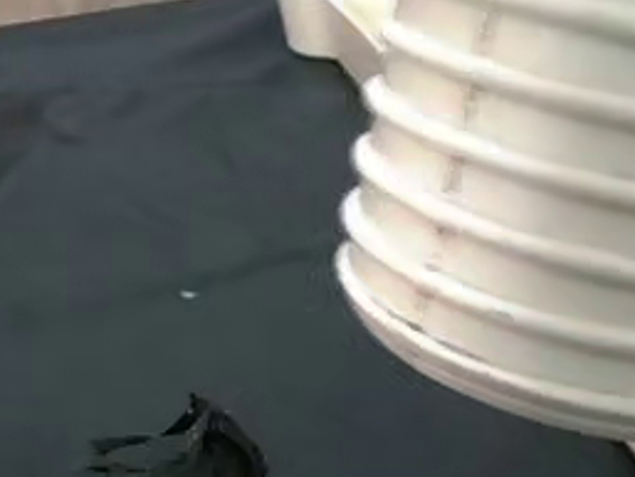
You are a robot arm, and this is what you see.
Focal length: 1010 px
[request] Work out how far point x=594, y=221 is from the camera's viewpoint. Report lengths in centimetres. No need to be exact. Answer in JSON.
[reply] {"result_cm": 8}
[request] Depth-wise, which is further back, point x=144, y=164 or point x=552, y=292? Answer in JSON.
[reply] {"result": "point x=144, y=164"}
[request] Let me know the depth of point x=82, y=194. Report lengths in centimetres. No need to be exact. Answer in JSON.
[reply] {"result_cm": 45}
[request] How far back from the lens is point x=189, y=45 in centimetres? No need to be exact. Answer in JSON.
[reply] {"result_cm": 61}
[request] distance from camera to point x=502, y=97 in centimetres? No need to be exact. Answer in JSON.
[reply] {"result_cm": 9}
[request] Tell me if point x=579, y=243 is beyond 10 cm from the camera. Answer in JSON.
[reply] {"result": false}
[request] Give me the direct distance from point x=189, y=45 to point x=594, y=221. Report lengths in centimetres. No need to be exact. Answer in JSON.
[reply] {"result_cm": 55}
